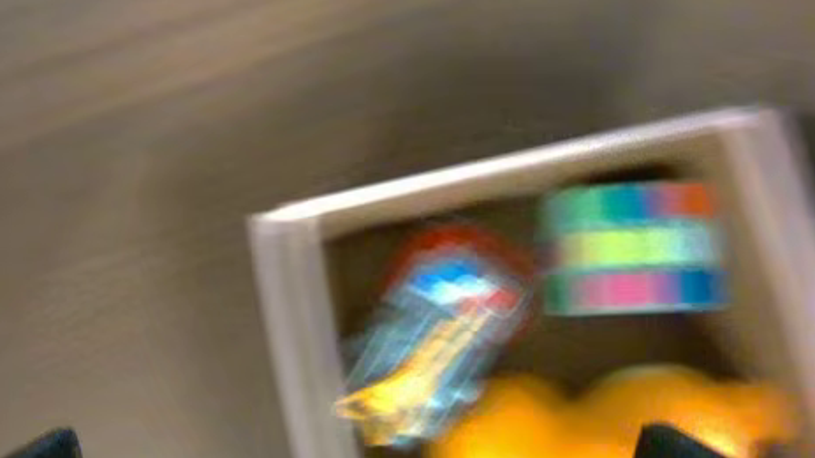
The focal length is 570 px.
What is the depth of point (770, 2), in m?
0.322
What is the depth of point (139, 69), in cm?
33.8
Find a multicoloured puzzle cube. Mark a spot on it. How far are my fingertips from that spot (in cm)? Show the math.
Where the fingertips would meet: at (360, 457), depth ≈ 9.5 cm
Multicoloured puzzle cube: at (629, 233), depth ≈ 25.3 cm
Forward = object depth − fingertip depth = 25.3 − 9.5 = 15.8 cm
Right of the fingertips ≈ 11.8 cm
Down from the fingertips ≈ -4.4 cm
Distance = √(forward² + right² + down²) = √(15.8² + 11.8² + (-4.4)²) = 20.2 cm
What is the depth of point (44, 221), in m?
0.329
